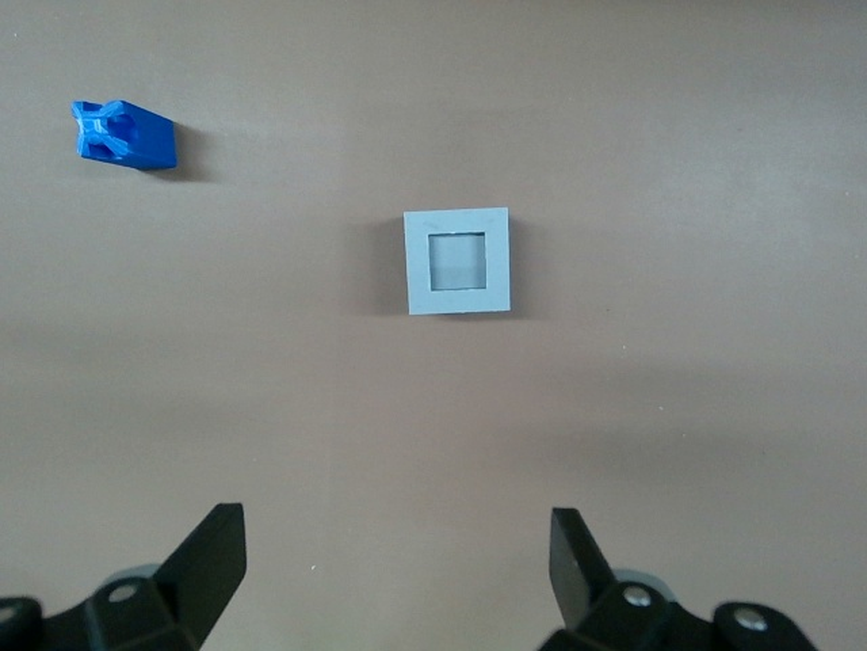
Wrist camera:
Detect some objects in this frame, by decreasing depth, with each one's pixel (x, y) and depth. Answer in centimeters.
blue plastic block: [458, 259], 46.0 cm
blue plastic block: [115, 132], 43.7 cm

